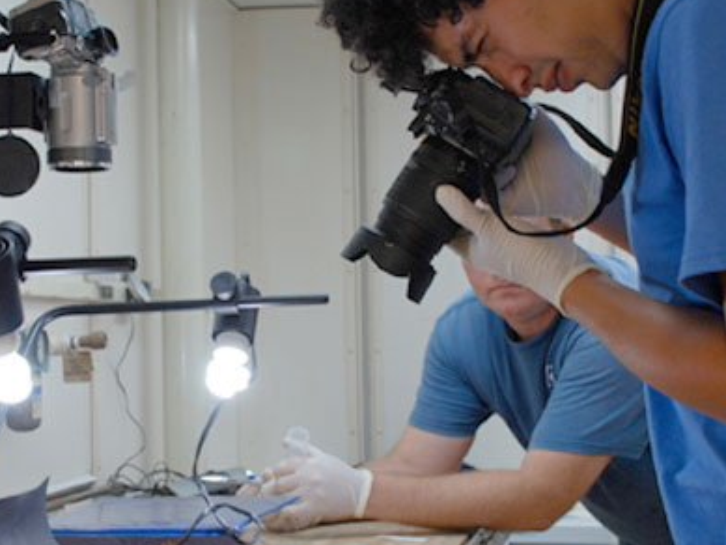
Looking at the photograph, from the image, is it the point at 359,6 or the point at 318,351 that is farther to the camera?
the point at 318,351

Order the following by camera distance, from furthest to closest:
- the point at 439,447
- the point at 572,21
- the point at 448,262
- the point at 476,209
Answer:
the point at 448,262
the point at 439,447
the point at 476,209
the point at 572,21

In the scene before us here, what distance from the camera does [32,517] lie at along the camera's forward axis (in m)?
1.37

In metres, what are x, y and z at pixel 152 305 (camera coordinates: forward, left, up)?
(1.48, 0.29, -0.04)

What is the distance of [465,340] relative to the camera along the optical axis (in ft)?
7.07

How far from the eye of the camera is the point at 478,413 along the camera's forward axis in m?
2.22

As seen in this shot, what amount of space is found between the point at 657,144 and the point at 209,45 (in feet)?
10.3

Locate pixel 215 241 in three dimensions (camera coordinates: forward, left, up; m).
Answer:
(3.81, 0.52, 0.11)

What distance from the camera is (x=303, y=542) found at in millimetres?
1820

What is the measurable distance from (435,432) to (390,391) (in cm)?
177

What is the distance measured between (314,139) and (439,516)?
2.34m

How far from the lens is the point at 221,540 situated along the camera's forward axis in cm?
149

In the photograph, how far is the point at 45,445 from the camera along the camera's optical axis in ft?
8.60

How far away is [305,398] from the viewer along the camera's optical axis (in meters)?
4.02

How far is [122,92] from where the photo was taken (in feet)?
10.1

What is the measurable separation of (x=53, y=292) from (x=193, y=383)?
71 cm

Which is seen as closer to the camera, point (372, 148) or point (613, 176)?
point (613, 176)

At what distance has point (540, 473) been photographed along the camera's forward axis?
1858 millimetres

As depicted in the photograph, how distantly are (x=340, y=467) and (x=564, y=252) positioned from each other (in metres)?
1.06

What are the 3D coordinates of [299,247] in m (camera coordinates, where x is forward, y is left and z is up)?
(4.02, 0.24, 0.09)

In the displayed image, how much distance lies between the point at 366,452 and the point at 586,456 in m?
2.22

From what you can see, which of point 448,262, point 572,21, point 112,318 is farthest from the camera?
point 448,262

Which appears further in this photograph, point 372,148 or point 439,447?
point 372,148
